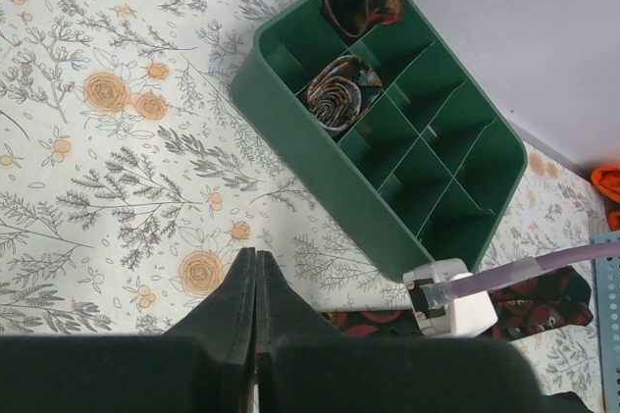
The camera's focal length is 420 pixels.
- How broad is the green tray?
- About 0.305 metres.
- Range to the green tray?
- 0.484 metres, roughly.
